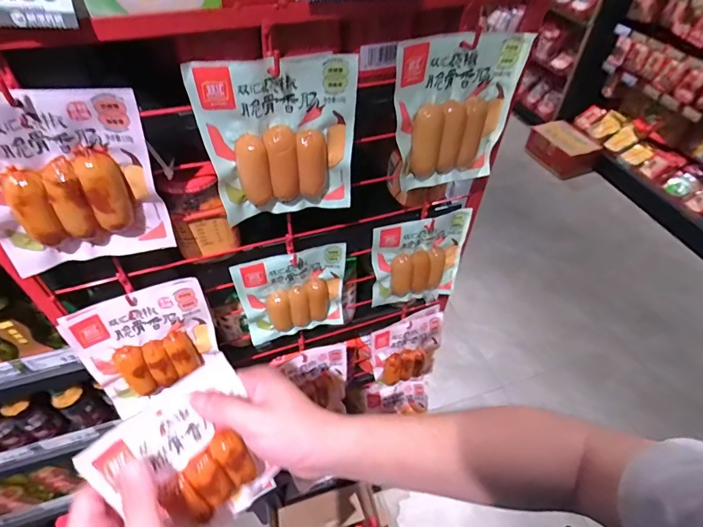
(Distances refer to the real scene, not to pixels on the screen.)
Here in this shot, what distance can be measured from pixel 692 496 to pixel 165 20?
446 millimetres

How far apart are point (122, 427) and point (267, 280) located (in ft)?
0.66

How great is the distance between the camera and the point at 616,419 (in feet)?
5.05

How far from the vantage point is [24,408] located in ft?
2.32

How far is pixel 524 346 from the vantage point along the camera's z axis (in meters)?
1.75

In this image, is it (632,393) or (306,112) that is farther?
(632,393)

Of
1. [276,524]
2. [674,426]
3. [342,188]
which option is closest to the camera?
[342,188]

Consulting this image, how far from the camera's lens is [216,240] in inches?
16.71

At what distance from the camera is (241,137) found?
344 mm

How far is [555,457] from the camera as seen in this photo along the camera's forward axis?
34.5cm

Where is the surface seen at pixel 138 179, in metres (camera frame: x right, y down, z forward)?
(-0.169, -0.067, 0.326)

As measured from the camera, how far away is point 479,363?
5.611ft

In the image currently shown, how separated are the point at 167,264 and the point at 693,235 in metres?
2.60

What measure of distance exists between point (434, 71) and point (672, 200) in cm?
232.7

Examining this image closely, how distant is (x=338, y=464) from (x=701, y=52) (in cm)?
271.6

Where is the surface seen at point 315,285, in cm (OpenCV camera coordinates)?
(-4.4, 2.7, 50.6)

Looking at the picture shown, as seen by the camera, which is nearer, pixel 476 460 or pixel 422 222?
pixel 476 460

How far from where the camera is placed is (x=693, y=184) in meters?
2.23

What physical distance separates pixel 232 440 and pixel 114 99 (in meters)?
0.28

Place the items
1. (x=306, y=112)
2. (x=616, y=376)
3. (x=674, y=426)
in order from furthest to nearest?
1. (x=616, y=376)
2. (x=674, y=426)
3. (x=306, y=112)

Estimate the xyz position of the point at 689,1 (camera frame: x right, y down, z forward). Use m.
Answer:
(1.687, -1.307, 2.044)

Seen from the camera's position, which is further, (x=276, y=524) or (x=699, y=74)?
(x=699, y=74)

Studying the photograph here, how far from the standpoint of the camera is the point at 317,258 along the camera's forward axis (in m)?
0.48
